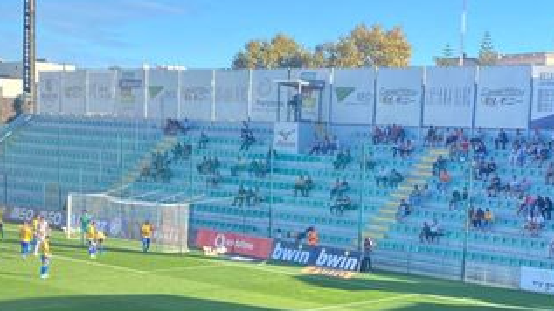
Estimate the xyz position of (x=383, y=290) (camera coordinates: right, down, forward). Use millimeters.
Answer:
(3707, 4690, 29677)

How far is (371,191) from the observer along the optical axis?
41857mm

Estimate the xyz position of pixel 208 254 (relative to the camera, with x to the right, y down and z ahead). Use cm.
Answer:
(-291, 429, 3792)

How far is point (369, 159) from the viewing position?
43546 millimetres

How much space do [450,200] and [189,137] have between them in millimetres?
18738

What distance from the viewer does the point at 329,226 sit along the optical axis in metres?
40.3

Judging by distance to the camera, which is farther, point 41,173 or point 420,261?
point 41,173

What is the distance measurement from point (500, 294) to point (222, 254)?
12.9 m

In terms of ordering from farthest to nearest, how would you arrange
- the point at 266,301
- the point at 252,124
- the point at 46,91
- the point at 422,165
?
the point at 46,91, the point at 252,124, the point at 422,165, the point at 266,301

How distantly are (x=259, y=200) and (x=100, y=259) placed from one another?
11.2m

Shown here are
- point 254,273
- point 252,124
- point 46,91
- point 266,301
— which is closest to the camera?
point 266,301

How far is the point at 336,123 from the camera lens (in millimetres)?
46027

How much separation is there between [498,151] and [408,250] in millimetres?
7093

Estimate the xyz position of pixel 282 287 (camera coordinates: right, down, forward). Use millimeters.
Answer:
(210, 4533, 29760)

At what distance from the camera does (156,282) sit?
3000cm

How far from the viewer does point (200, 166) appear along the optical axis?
4889cm

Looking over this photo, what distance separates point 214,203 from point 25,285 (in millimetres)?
17432

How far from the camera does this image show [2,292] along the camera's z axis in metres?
27.4

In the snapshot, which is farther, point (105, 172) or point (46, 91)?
point (46, 91)

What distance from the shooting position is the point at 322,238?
39.5m

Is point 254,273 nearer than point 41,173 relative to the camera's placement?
Yes

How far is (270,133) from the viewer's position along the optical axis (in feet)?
159

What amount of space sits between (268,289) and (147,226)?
10.3 metres
